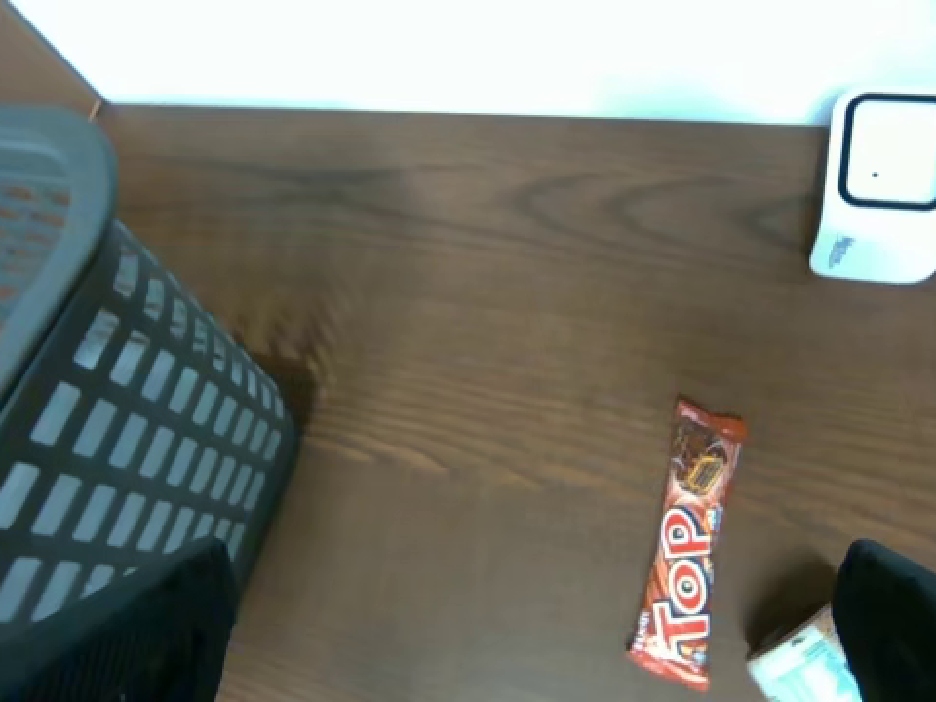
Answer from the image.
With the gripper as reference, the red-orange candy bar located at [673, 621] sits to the right.
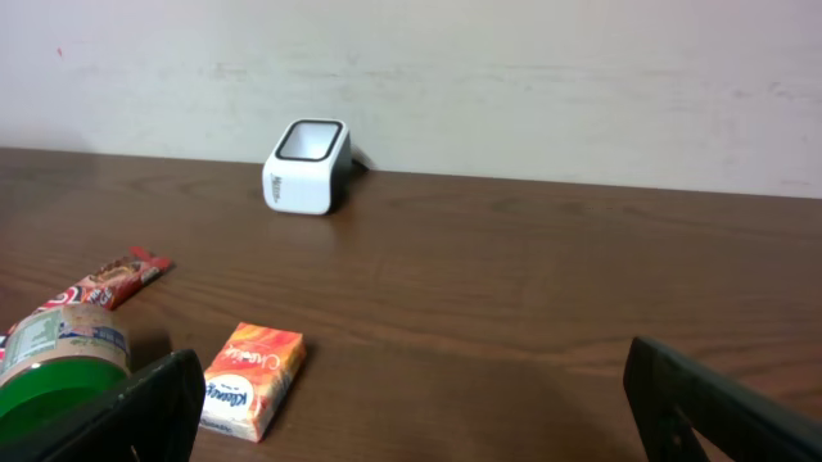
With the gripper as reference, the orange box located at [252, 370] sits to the left.
